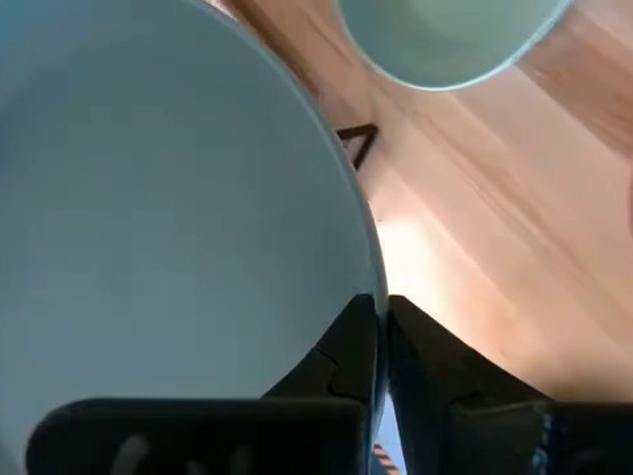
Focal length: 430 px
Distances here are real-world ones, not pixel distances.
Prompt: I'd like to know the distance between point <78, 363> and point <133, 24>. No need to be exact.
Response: 5 in

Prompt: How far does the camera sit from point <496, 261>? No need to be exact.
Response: 13 in

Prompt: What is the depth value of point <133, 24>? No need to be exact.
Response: 5 in

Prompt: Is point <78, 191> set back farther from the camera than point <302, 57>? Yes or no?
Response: No

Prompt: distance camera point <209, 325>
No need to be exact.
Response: 6 in

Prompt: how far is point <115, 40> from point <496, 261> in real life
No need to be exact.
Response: 12 in

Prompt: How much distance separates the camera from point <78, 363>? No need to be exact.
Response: 6 in

